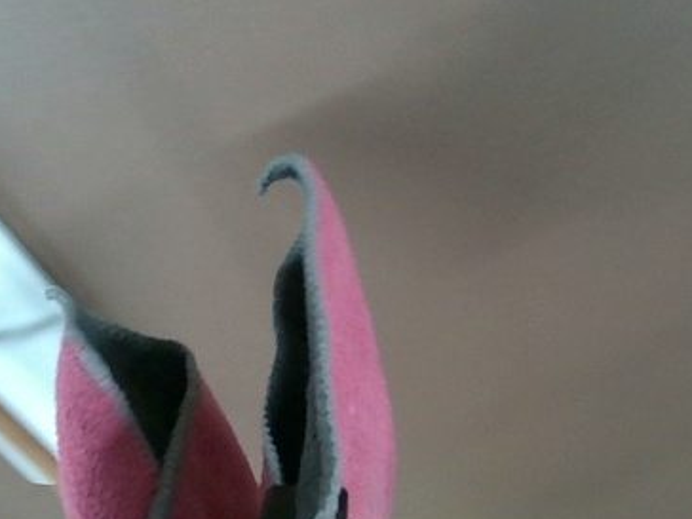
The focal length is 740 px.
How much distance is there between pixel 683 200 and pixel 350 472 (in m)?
0.429

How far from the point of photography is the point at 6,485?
1.741ft

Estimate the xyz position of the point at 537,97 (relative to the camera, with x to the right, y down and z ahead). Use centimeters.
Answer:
(12.0, -10.1, 46.4)

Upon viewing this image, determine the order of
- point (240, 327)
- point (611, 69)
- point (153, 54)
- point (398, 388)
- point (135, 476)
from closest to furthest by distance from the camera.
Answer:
point (135, 476), point (153, 54), point (611, 69), point (240, 327), point (398, 388)

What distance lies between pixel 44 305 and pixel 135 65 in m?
0.165

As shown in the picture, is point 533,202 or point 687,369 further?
point 687,369

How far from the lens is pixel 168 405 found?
0.176m

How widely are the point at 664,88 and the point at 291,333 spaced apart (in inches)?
15.33

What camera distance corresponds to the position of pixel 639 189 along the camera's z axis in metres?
0.498

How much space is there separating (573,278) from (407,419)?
15.9cm

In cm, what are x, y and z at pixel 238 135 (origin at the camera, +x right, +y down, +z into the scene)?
(-6.5, -7.5, 45.1)

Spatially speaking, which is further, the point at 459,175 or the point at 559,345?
the point at 559,345

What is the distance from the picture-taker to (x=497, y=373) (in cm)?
54.3

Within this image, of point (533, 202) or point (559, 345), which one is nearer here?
point (533, 202)

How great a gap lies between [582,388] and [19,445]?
41.4 cm

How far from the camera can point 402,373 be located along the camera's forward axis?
533mm

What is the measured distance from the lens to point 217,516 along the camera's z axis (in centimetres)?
15.7

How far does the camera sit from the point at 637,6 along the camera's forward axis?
17.68 inches

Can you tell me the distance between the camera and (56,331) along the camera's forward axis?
48.2cm

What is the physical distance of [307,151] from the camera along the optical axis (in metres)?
0.460

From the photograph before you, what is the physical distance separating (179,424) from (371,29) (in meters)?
0.323

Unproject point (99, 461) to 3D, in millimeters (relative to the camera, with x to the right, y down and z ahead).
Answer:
(-56, 45, 165)

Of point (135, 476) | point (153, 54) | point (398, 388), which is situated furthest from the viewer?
point (398, 388)
